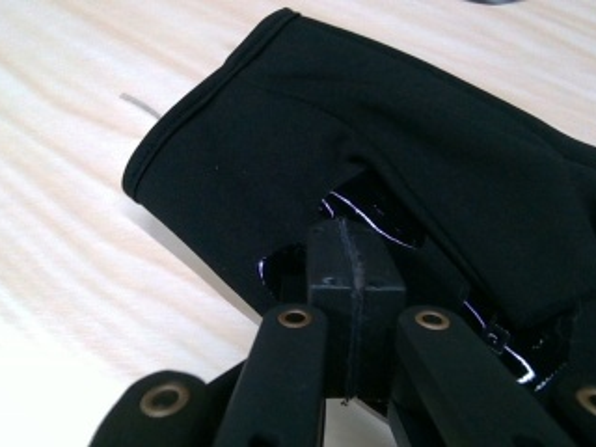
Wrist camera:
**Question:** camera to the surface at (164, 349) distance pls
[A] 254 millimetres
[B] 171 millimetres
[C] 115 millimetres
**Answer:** C

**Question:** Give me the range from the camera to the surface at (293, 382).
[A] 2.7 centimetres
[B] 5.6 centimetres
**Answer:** B

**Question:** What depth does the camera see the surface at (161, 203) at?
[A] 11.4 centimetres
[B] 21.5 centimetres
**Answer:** A

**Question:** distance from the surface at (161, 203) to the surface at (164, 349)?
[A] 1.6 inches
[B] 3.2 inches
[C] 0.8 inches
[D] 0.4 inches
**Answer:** A

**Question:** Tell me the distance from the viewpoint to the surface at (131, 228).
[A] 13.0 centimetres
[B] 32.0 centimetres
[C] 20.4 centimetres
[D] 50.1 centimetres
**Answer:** A

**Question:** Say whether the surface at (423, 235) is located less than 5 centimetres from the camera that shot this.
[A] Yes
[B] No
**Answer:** B

